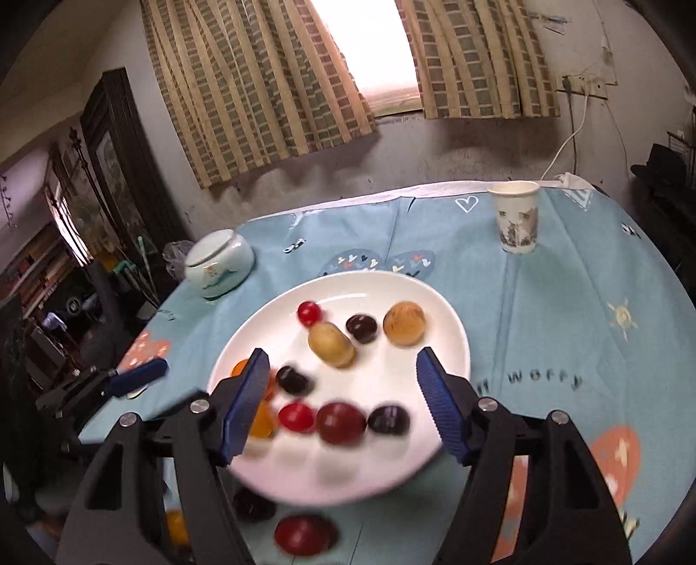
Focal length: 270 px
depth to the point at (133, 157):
102 centimetres
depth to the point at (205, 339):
35 centimetres
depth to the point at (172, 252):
103 centimetres
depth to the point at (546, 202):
34 centimetres
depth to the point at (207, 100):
83 centimetres
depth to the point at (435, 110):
66 centimetres
